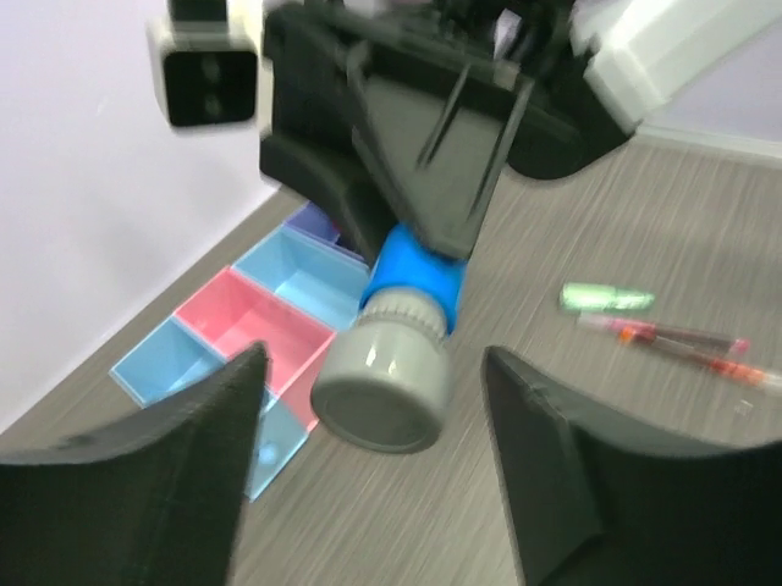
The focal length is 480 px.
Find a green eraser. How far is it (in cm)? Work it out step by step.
Location: (579, 296)
Edges: (560, 297), (654, 297)
Span in the image = 654 - 560 = 94 px
Actual span: about 8.8 cm
Distance from the camera = focal length * actual span / span in the image = 480 * 8.8 / 94 = 44.9 cm
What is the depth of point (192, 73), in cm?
20.6
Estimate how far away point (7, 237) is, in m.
0.454
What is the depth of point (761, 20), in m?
0.215
